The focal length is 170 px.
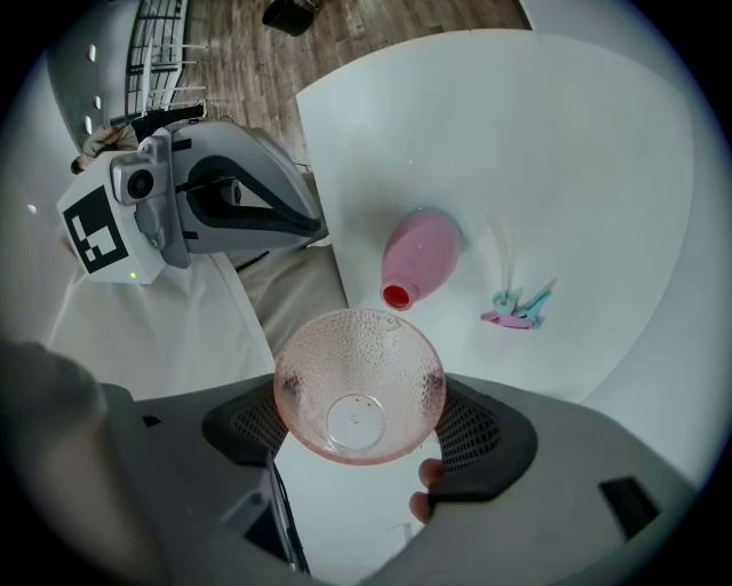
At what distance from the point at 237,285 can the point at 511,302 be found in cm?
38.0

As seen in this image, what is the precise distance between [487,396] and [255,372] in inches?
10.80

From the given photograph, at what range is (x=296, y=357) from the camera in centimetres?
7.6

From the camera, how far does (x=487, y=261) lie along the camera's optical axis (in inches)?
8.32

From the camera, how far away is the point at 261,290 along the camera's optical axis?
238mm

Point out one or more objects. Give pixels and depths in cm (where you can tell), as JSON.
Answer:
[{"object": "cup", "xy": [358, 383], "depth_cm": 8.3}, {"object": "table", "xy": [548, 148]}, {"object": "bottle", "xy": [419, 256]}]

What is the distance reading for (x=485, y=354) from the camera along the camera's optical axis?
28.7 centimetres

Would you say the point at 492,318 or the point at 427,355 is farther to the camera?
the point at 492,318

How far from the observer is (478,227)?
0.196 m

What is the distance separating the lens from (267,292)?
0.810 ft

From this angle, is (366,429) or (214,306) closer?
(366,429)

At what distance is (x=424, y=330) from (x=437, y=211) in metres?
0.224

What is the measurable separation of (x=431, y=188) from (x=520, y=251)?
0.480 feet

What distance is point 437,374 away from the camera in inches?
2.71

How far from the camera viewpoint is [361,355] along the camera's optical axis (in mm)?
81

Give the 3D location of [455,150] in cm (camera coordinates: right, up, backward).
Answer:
(11.2, 17.1, -16.1)

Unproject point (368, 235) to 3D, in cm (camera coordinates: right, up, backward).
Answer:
(0.9, 9.6, -28.7)

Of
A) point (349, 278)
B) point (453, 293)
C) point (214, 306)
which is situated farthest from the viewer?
point (349, 278)
